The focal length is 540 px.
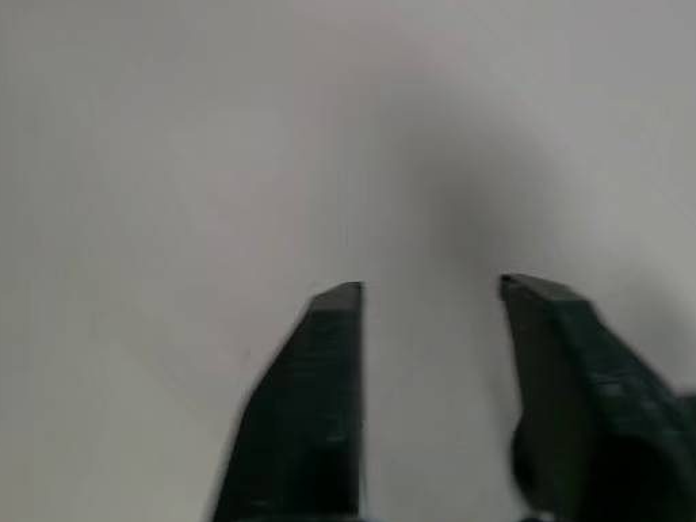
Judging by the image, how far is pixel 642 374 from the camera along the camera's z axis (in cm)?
6.8

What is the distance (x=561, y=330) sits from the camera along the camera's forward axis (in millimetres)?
74

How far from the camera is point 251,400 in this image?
0.234 ft

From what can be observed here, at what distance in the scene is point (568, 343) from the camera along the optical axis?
0.071 m

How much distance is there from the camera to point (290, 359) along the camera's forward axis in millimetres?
74

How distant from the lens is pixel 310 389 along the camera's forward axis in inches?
2.71
